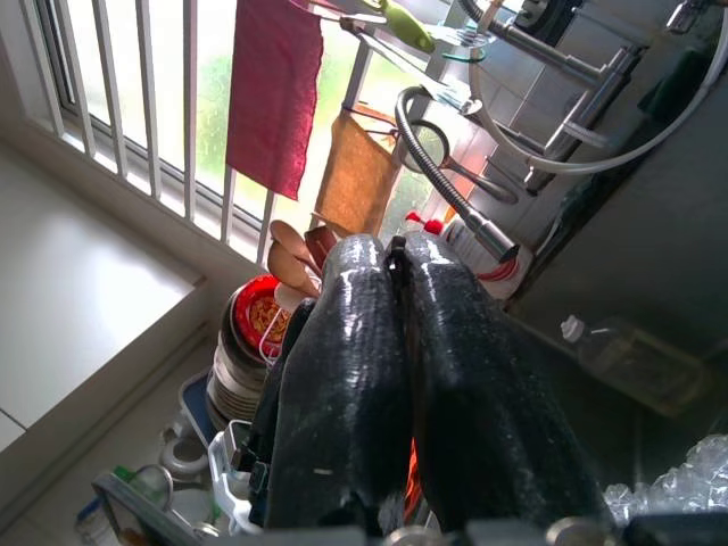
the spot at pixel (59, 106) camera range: 109.7 centimetres
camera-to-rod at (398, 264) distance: 8.1 centimetres
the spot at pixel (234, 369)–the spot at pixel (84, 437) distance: 43.9 centimetres
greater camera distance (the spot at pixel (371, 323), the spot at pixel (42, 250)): the spot at pixel (42, 250)
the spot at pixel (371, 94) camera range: 66.3 centimetres
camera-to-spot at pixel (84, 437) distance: 99.6 centimetres
